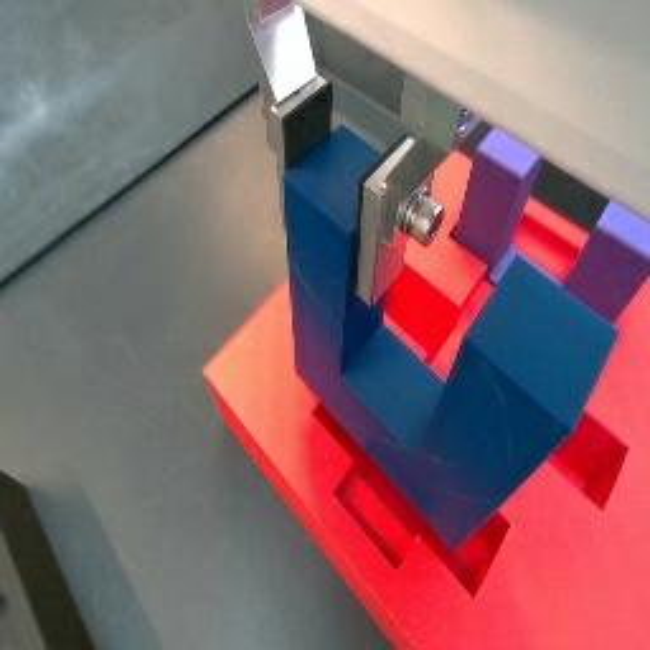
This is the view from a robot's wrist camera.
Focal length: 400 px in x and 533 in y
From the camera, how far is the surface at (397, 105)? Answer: Approximately 42.5 centimeters
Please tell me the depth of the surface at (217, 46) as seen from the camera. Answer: Approximately 43.0 centimeters
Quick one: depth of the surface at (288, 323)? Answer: Approximately 24.9 centimeters
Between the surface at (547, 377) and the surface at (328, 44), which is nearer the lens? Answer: The surface at (547, 377)
